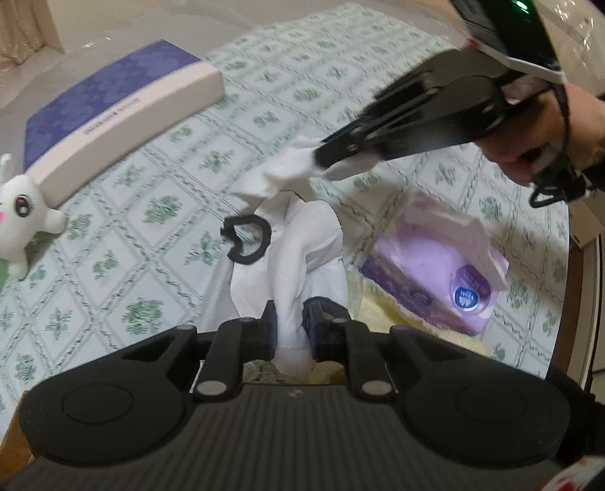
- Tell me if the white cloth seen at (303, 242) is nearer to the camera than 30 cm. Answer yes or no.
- yes
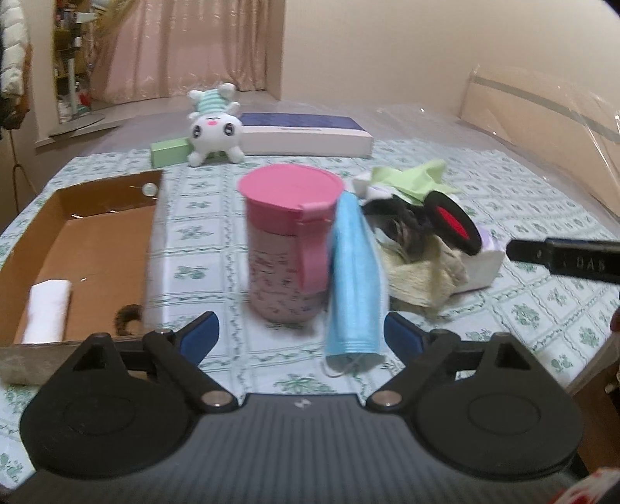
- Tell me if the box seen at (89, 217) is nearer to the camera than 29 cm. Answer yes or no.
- no
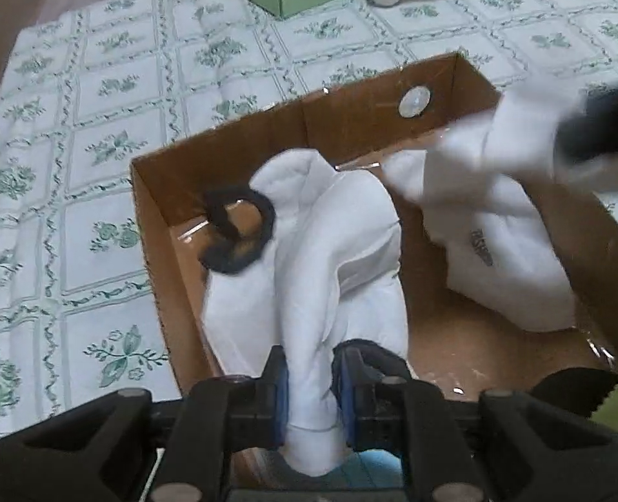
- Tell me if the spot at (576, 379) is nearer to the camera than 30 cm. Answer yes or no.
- yes
